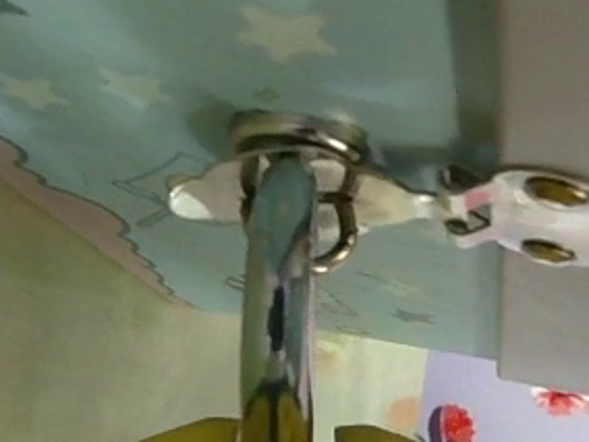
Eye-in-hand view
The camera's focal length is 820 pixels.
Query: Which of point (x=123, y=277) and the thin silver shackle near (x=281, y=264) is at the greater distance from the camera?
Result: Point (x=123, y=277)
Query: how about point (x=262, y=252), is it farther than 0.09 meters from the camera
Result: No
